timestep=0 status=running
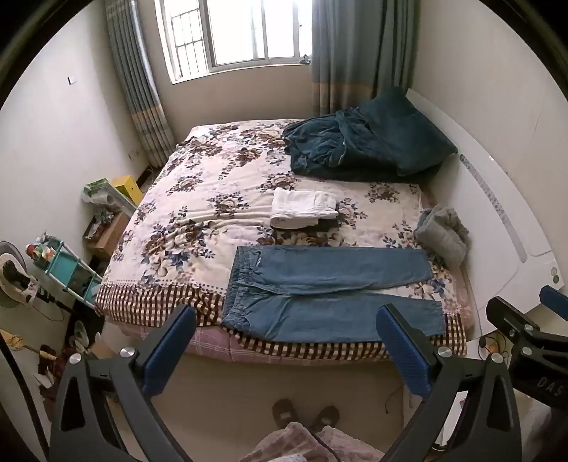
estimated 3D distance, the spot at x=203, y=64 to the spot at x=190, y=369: 256.8 centimeters
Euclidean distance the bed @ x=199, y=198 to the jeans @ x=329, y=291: 83.8 centimeters
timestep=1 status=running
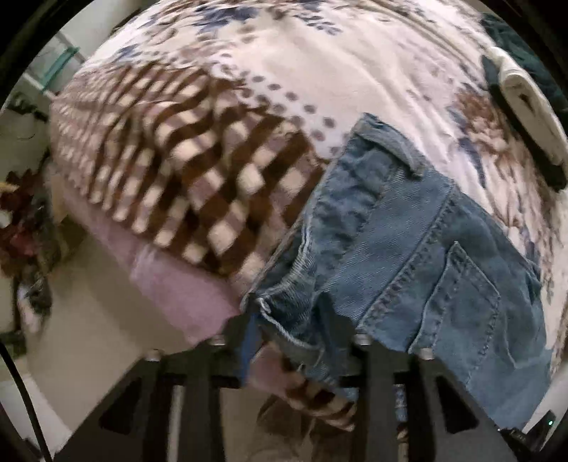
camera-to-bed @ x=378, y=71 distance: 17.4 centimeters
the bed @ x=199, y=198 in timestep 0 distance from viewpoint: 112.9 centimeters
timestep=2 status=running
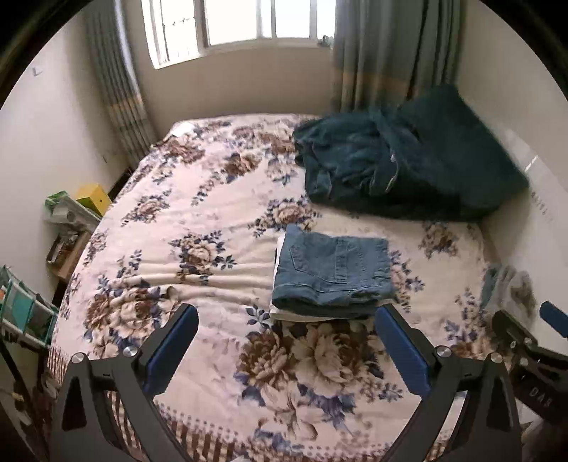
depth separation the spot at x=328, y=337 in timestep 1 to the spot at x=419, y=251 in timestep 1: 4.6 centimeters
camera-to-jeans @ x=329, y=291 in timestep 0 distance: 77.6 centimeters
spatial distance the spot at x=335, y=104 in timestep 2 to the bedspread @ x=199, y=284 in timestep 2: 138.6 centimeters
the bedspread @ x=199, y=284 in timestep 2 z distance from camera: 57.5 centimeters
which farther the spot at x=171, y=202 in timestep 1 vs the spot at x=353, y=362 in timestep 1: The spot at x=171, y=202 in timestep 1
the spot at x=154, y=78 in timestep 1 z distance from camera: 15.2 centimeters
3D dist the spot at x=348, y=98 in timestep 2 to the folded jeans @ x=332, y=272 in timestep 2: 127.5 centimeters
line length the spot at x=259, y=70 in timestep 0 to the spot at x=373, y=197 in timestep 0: 150.4 centimeters
